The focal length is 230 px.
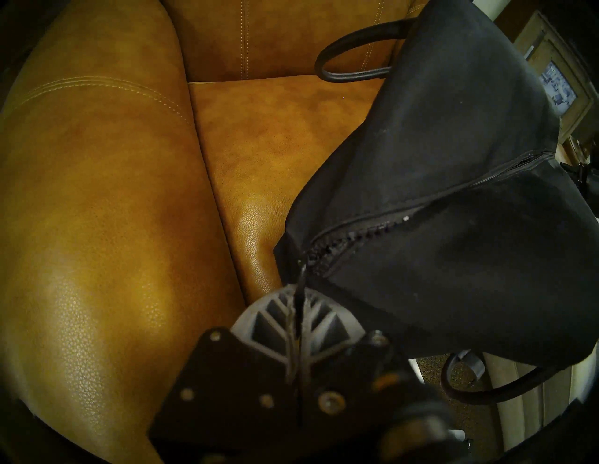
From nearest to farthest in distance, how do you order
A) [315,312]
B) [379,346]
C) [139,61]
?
[379,346]
[315,312]
[139,61]

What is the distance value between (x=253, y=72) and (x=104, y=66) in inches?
12.09

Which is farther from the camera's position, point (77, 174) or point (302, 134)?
point (302, 134)

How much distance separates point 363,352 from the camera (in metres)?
0.071

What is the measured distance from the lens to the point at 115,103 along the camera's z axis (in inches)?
6.18

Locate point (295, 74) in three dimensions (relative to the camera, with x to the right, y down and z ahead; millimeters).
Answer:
(-5, -322, 439)

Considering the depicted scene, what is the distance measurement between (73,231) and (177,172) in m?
0.092

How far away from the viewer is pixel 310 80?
417 millimetres

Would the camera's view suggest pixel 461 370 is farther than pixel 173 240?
Yes

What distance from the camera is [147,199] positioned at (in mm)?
150

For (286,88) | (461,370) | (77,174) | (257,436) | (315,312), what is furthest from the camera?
(461,370)

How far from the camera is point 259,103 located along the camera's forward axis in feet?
1.176

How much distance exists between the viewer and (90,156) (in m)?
0.132

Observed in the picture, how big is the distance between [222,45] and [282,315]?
45.9 cm

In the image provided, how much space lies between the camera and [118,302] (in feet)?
0.376

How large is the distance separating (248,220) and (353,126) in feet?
0.826

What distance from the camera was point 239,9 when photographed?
310 mm

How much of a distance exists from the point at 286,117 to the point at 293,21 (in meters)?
0.192

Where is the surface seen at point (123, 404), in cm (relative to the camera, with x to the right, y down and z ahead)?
(-9.2, 9.2, 9.4)

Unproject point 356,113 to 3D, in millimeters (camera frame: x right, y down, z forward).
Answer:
(107, -216, 402)

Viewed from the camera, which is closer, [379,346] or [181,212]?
[379,346]

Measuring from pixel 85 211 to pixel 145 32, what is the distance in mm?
251

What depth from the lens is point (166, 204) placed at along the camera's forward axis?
161 millimetres
